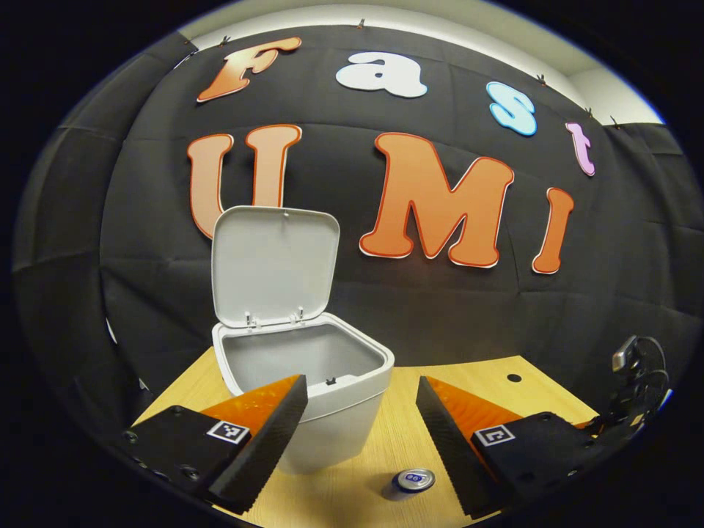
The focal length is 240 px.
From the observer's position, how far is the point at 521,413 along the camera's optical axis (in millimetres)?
380

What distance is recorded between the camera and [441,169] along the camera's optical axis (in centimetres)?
45.4

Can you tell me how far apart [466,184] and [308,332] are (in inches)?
19.34

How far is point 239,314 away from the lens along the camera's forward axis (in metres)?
0.337

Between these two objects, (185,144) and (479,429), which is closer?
(479,429)

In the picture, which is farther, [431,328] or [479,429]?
[431,328]

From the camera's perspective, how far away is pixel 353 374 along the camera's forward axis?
1.240 ft

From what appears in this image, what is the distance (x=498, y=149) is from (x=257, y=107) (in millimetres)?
608

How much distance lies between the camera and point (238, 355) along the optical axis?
1.116 ft

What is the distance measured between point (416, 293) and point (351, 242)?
21.5cm

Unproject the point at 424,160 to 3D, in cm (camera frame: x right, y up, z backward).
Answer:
(15.4, 25.5, -44.8)

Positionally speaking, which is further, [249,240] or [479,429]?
[249,240]

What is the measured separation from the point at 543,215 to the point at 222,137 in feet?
2.900

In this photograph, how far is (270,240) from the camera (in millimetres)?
336

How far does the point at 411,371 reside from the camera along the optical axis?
2.102ft

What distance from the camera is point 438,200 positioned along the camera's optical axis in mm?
474

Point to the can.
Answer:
(413, 479)

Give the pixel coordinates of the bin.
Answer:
[339,424]

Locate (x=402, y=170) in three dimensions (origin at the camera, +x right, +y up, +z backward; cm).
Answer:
(10.5, 22.6, -45.5)
